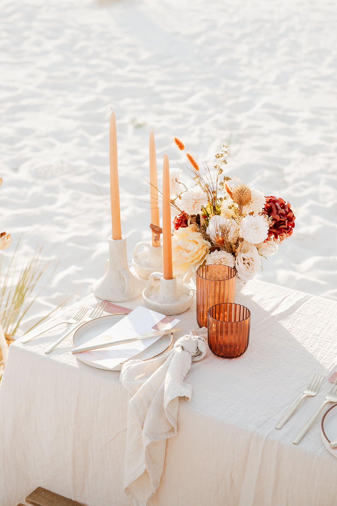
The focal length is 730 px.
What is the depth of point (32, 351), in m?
1.459
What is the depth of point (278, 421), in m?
1.286
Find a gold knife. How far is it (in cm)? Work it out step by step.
Position in the image: (123, 340)
Opposite edges: (71, 351), (180, 328)
Apparent size = sqrt((180 - 71)**2 + (351 - 328)**2) = 111 px
Actual size ~ 22.1 cm
Depth = focal length * actual size / apparent size = 730 * 22.1 / 111 = 145.3 cm
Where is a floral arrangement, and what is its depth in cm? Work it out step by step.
Position in the image: (223, 221)
Opposite edges: (171, 193), (278, 248)
Apparent size = sqrt((278 - 171)**2 + (248 - 193)**2) = 120 px
Actual size ~ 25.8 cm
Depth = focal length * actual size / apparent size = 730 * 25.8 / 120 = 156.9 cm
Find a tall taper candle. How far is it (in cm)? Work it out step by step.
Position in the image: (114, 181)
Opposite edges: (112, 111), (116, 238)
Apparent size = sqrt((116 - 112)**2 + (238 - 111)**2) = 127 px
Actual size ~ 27.7 cm
Depth = focal length * actual size / apparent size = 730 * 27.7 / 127 = 159.2 cm
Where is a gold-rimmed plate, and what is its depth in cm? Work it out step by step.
Position in the image: (103, 327)
Opposite edges: (74, 334), (170, 348)
Apparent size = sqrt((170 - 74)**2 + (348 - 334)**2) = 97 px
Actual size ~ 19.8 cm
Depth = focal length * actual size / apparent size = 730 * 19.8 / 97 = 149.0 cm
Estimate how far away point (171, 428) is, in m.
1.313
